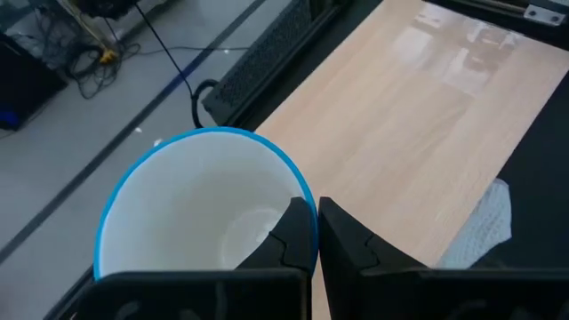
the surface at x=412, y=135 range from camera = 26.6 cm
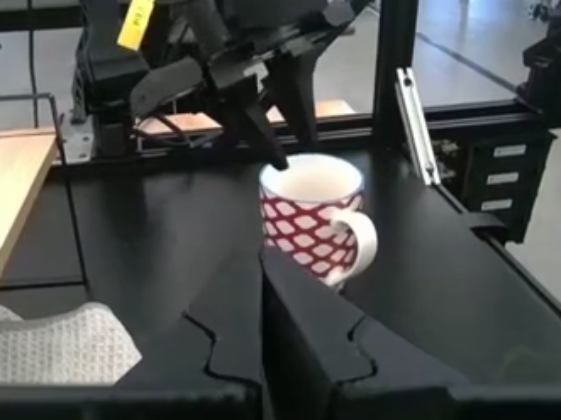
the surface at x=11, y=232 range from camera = 31.7 cm
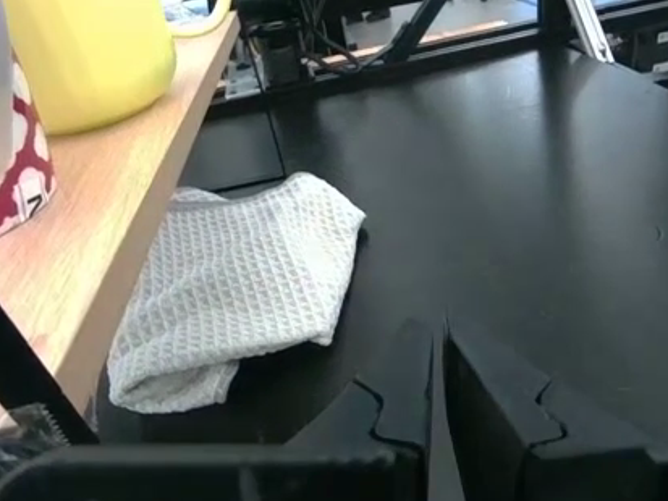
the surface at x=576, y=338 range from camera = 25.0 cm
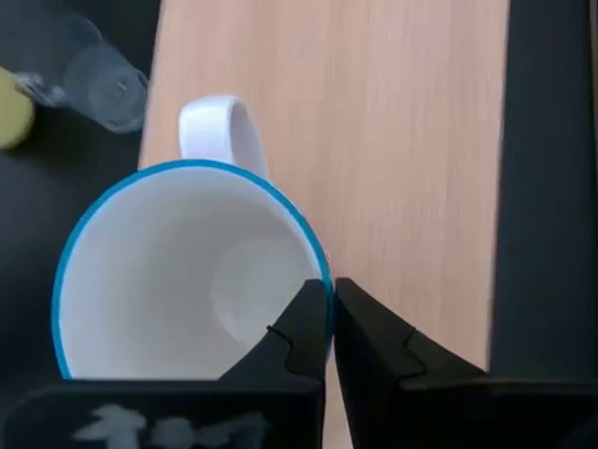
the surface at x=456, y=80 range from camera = 21.9 cm
